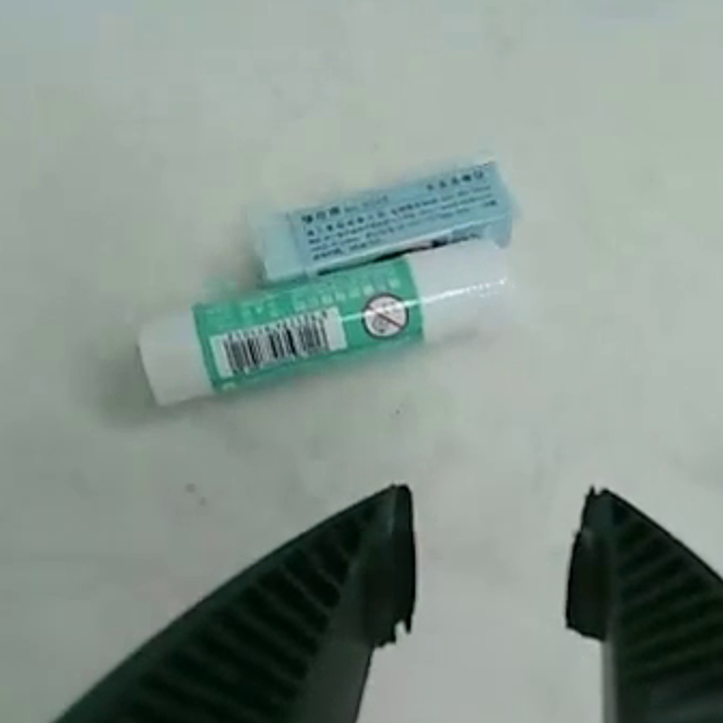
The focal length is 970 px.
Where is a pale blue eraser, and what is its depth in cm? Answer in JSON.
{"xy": [384, 218], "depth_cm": 22.4}
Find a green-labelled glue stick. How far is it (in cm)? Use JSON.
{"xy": [317, 328], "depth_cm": 21.3}
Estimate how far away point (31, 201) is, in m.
0.25
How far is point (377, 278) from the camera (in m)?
0.22
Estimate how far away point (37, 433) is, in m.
0.23
